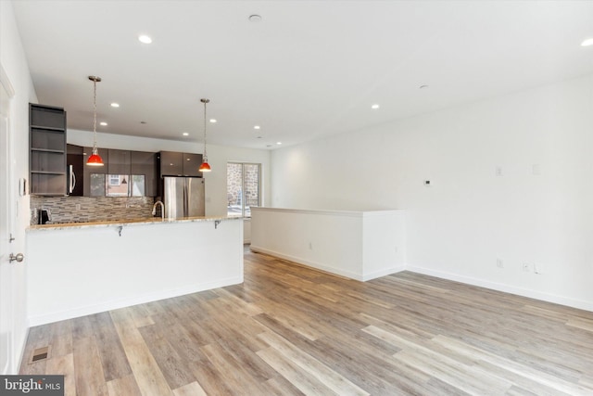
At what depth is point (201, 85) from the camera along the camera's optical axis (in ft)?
12.5

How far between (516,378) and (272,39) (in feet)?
10.7

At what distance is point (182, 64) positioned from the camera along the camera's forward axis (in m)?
3.20

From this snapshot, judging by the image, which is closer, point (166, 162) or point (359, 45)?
point (359, 45)

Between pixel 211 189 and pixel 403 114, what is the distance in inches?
193

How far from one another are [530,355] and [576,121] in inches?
109

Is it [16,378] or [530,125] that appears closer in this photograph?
[16,378]

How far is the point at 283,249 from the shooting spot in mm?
6270

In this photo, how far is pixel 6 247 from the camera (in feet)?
6.57

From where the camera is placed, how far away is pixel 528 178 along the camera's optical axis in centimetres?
395

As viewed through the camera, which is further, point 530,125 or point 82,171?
point 82,171

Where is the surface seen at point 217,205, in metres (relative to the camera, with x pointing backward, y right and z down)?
(-7.93, -2.02, 0.19)

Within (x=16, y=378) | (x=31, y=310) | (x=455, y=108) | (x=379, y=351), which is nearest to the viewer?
(x=16, y=378)

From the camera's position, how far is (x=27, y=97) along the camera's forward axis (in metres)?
3.13

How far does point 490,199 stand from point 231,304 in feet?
12.2

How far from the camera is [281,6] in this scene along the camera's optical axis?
2.24m

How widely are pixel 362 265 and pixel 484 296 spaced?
1.60m

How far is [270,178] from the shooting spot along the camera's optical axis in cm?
901

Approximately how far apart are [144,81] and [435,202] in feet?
14.5

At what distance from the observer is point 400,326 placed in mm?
3090

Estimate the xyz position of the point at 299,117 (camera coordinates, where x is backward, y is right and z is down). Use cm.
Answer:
(-534, 6, -139)

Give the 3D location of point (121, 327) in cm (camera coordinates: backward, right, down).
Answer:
(-309, -174, 129)

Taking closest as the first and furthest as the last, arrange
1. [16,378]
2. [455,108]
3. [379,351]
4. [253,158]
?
1. [16,378]
2. [379,351]
3. [455,108]
4. [253,158]
